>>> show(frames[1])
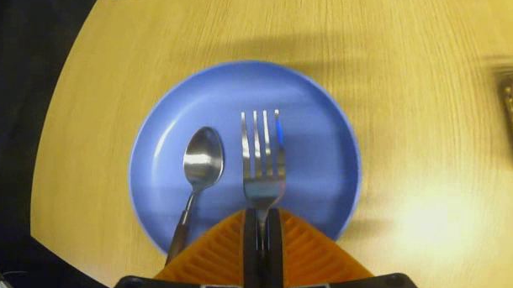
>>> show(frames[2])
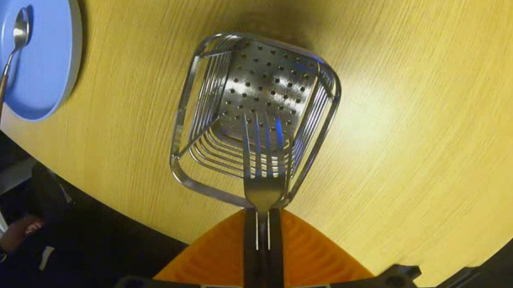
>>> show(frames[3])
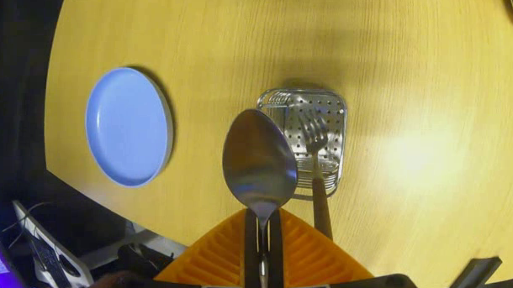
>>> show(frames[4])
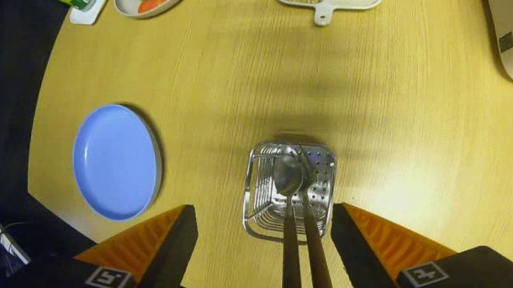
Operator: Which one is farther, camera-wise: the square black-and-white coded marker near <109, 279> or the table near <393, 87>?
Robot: table
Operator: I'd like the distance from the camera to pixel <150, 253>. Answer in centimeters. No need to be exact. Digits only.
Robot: 10
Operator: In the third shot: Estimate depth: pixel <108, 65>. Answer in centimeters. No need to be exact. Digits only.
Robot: 44
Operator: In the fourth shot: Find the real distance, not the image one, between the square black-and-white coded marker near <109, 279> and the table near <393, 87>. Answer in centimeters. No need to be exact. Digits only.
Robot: 32
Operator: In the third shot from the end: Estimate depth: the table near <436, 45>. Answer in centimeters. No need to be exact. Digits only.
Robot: 18
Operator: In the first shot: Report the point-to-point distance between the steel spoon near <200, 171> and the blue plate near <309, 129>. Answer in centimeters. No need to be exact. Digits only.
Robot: 10
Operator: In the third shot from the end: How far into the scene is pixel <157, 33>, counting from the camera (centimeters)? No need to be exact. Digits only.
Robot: 22
